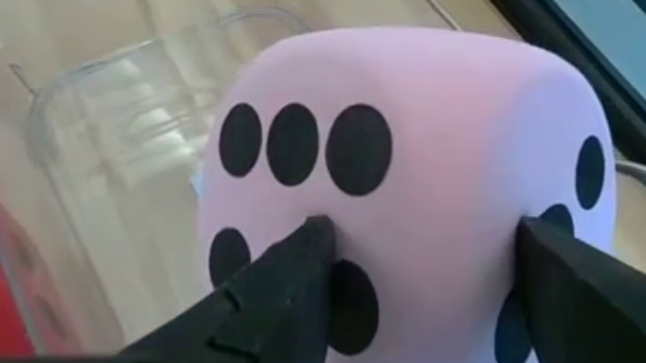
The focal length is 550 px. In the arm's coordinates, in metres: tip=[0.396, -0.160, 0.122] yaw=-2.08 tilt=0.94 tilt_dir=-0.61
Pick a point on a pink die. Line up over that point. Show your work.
Pink die: pixel (421, 133)
Spot straight below the gripper: (431, 241)
Error right in the image ~ -0.005 m
Error up in the image ~ 0.012 m
Image right, in the arm's axes = (cos(yaw), sin(yaw)) = (cos(-2.08), sin(-2.08)) = (-0.487, -0.873)
Image up, in the arm's axes = (-sin(yaw), cos(yaw)) = (0.873, -0.487)
Move = error right * image right + error up * image up = -0.005 * (-0.487, -0.873) + 0.012 * (0.873, -0.487) = (0.013, -0.001) m
New position = tip + move = (0.396, -0.160) + (0.013, -0.001) = (0.409, -0.161) m
Distance to move = sqrt(0.013**2 + (-0.001)**2) = 0.013 m
Lined up before the move (within 0.02 m)? 0.013 < 0.02, so yes
